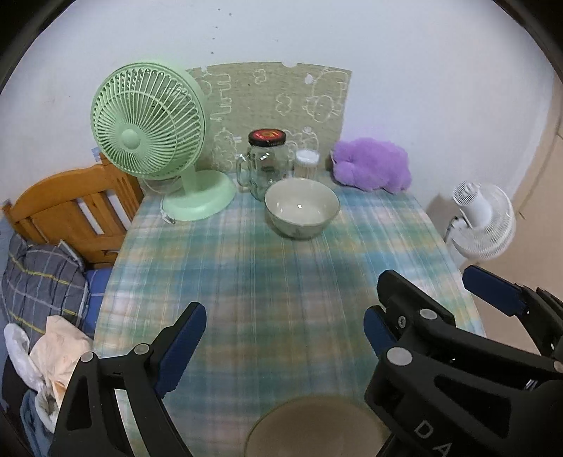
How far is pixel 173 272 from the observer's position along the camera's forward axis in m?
0.326

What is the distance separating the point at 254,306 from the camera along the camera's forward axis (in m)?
0.299

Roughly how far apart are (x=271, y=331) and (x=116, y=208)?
0.626m

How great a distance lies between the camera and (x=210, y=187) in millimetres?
440

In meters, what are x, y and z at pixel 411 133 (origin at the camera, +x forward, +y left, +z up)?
(0.463, -0.354, 0.312)

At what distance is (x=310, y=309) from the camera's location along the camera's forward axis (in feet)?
0.981

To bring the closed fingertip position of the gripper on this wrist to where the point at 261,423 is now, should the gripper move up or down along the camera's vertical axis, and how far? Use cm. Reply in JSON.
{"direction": "down", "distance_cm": 12.2}

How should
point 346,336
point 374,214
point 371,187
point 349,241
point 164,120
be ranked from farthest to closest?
point 371,187
point 374,214
point 349,241
point 346,336
point 164,120

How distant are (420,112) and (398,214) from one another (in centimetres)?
30.6

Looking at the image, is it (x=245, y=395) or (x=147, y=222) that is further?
(x=147, y=222)

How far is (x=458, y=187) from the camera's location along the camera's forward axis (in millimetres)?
492

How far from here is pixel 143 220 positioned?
0.398 meters

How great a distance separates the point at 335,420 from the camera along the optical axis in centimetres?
14.7

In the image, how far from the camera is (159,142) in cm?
23.5

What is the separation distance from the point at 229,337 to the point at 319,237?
22.9cm

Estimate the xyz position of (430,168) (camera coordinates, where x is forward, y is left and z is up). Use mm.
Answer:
(554, -480, 252)

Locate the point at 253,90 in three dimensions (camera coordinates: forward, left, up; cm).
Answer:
(37.3, 6.6, 33.3)

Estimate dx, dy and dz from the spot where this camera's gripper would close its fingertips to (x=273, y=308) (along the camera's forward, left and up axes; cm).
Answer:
(16.7, 1.5, -5.5)

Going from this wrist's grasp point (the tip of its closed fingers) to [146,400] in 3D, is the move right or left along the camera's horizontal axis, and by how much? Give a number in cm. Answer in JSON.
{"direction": "left", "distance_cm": 4.3}

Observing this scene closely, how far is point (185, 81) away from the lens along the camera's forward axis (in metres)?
0.189

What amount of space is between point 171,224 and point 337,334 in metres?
0.364

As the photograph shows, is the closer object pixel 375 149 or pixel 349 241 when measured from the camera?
pixel 349 241

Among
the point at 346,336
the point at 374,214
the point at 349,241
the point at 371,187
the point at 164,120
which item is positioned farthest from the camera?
the point at 371,187

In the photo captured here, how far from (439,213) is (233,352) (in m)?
0.875

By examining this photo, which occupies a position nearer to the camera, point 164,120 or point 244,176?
point 164,120

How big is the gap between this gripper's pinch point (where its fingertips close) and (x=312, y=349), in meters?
0.171

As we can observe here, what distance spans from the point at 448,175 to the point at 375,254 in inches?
21.20
